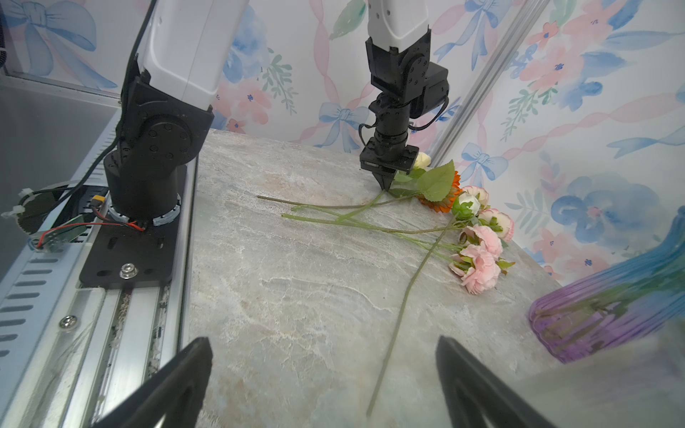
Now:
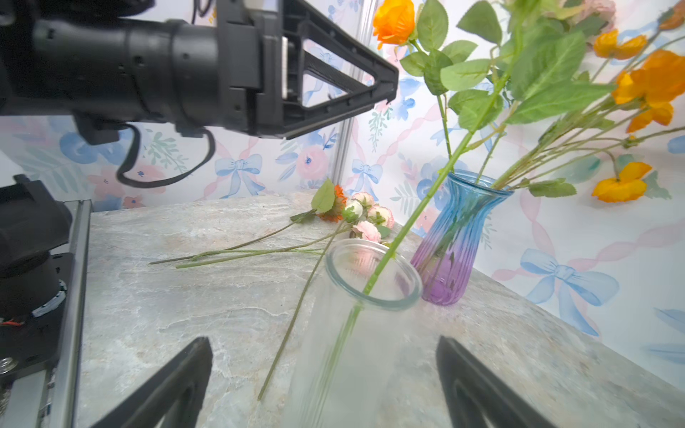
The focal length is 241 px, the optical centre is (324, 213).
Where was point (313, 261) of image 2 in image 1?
[415, 254]
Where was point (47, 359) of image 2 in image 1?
[161, 279]
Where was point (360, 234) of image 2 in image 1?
[476, 241]
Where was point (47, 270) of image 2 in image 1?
[171, 180]
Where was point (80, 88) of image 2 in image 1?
moved
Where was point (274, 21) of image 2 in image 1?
out of view
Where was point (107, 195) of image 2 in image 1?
[216, 112]
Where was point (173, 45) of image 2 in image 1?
moved
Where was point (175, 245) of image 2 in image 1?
[276, 187]
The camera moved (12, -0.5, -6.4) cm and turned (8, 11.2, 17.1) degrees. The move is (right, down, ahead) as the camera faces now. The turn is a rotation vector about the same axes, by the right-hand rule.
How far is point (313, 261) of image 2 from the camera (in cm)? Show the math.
In image 1: (415, 254)
Lens distortion: small
Without the rotation = (415, 254) rotated by (-8, -11.2, -17.1) degrees = (379, 265)
Disparity in x = 379 - 313 = 66 px
Pixels from centre = 379 - 324 = 55 px
Depth = (focal length * move right - pixels from centre * move ahead) / disparity = (241 * 12 - 55 * (-6.4)) / 66 = (2892 - (-352)) / 66 = 3244 / 66 = 49.2 cm
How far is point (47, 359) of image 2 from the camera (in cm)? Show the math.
In image 1: (161, 279)
Lens distortion: small, but non-square pixels can throw off triangulation
Depth ≈ 25.3 cm
